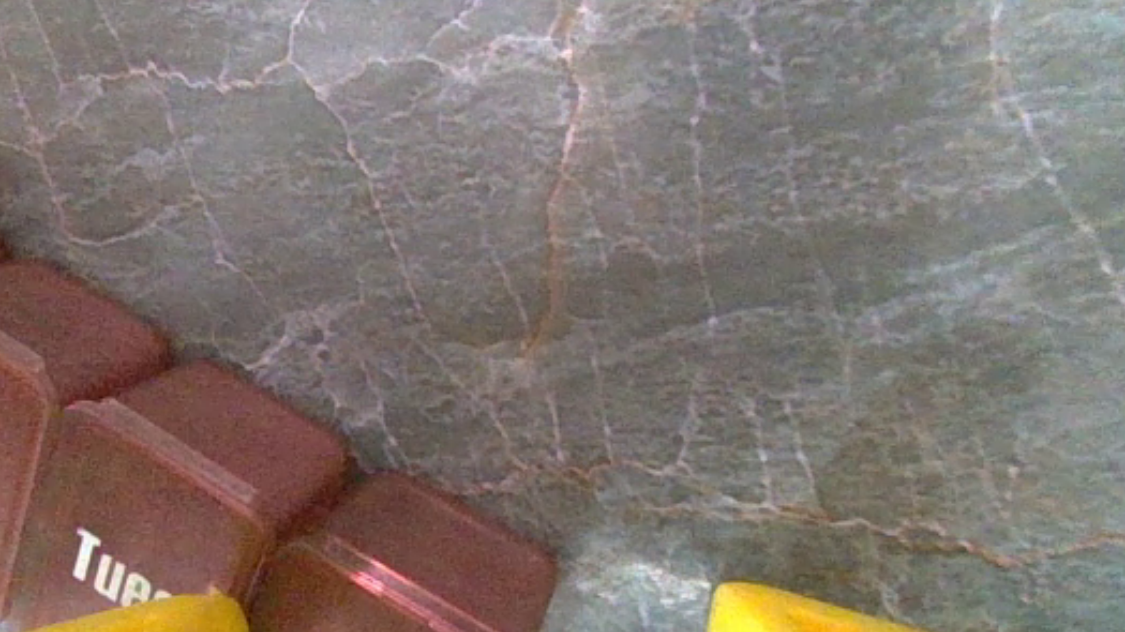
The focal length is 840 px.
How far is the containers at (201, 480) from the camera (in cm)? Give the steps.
Actual size ≈ 3.6 cm
Endpoints: (34, 506), (349, 459)
Size in pixels = √((349 − 34)² + (506 − 459)²) = 318 px
Depth = focal length × actual size / size in pixels = 840 × 3.6 / 318 = 9.5 cm
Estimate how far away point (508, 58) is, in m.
0.088
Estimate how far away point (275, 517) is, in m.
0.086
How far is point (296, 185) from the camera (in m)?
0.100
